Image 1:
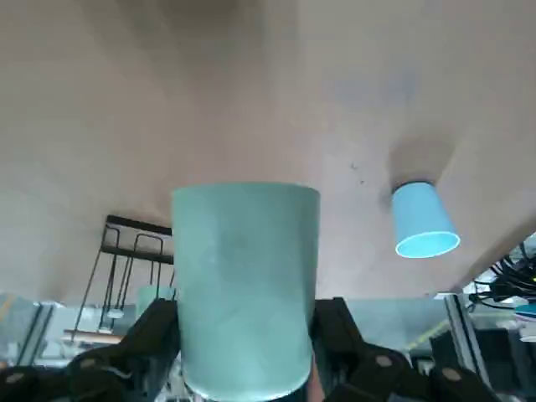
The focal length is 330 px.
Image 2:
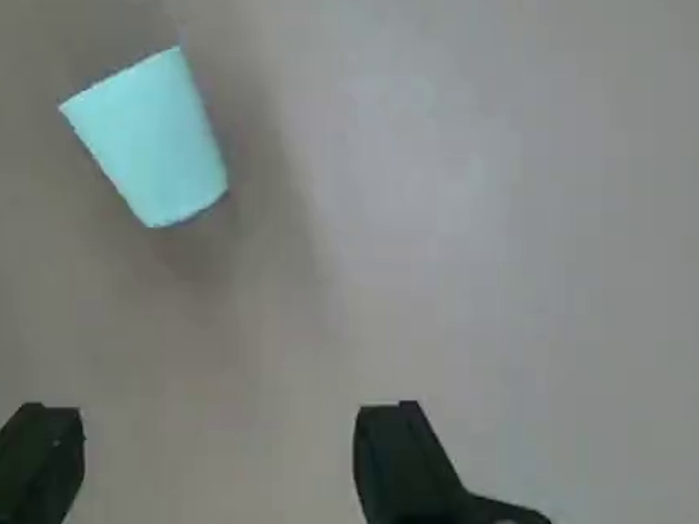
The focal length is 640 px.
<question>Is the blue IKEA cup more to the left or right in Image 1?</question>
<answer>right</answer>
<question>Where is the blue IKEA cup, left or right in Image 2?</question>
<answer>left</answer>
